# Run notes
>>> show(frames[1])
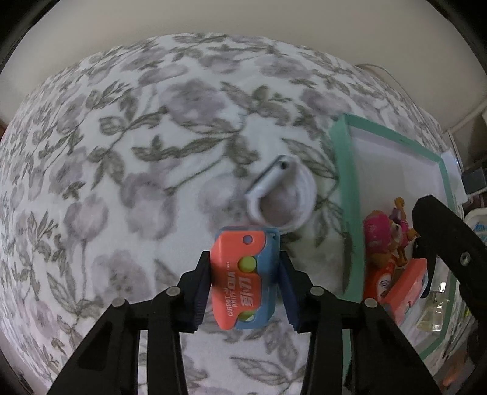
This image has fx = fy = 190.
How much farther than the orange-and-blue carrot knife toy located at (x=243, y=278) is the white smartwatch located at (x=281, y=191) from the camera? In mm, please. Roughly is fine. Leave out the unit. 54
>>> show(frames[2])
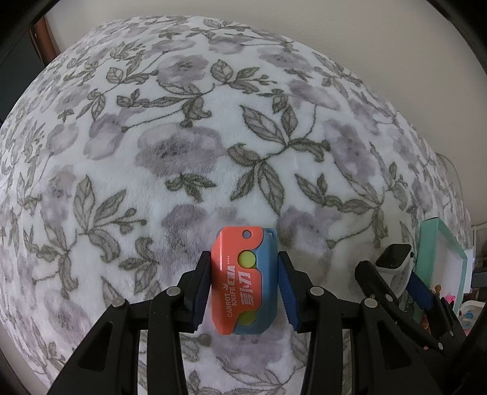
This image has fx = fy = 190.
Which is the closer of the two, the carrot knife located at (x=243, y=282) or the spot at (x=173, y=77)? carrot knife located at (x=243, y=282)
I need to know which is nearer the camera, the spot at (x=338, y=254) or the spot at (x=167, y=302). spot at (x=167, y=302)
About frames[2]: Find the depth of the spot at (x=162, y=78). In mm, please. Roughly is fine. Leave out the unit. 159
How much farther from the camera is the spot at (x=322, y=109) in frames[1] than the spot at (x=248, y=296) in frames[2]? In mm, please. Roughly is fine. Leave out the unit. 81
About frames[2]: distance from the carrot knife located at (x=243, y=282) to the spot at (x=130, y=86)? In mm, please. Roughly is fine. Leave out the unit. 230
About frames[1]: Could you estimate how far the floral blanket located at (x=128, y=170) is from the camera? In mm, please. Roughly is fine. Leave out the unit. 146
